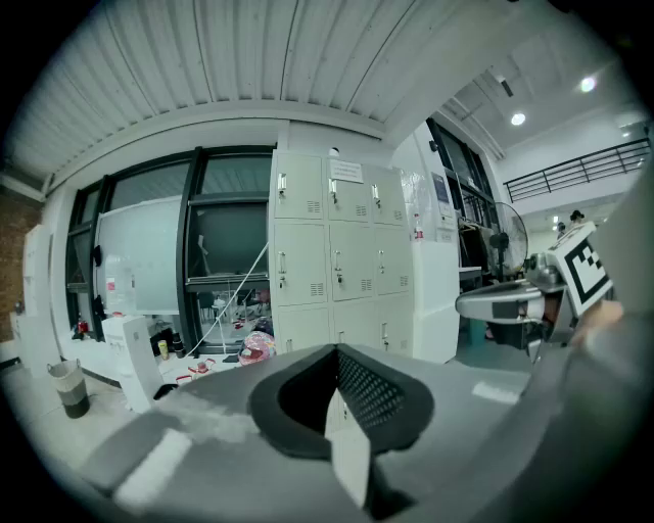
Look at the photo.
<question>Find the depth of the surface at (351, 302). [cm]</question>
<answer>83.0 cm</answer>
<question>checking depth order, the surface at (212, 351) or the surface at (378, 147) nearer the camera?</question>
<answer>The surface at (212, 351)</answer>
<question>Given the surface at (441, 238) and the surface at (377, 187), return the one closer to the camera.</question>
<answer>The surface at (377, 187)</answer>
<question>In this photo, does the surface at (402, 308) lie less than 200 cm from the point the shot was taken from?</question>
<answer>Yes</answer>
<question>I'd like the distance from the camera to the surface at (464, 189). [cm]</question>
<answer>250.0 cm</answer>
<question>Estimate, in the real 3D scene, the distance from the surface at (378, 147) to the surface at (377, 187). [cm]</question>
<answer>105.7 cm</answer>
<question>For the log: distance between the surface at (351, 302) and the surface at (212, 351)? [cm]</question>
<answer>146.6 cm</answer>
